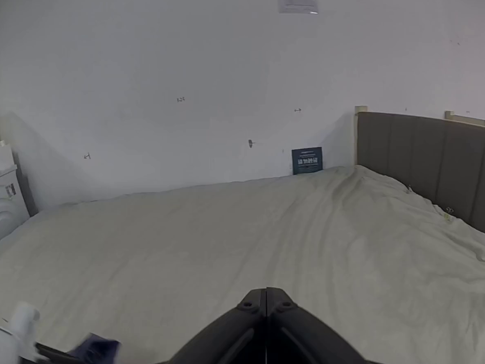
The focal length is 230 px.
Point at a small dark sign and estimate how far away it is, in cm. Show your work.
Position in the image: (306, 159)
Edges: (291, 162), (322, 159)
Apparent span = √((322 - 291)² + (162 - 159)²) = 31 px
Physical span ≈ 18.4 cm
Distance from the camera = focal length · physical span / apparent span = 230 · 18.4 / 31 = 136.5 cm
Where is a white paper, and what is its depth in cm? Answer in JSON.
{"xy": [298, 1], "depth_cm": 97.7}
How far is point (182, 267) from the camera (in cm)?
53.6
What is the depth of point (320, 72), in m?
1.135
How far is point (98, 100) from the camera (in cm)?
102.4
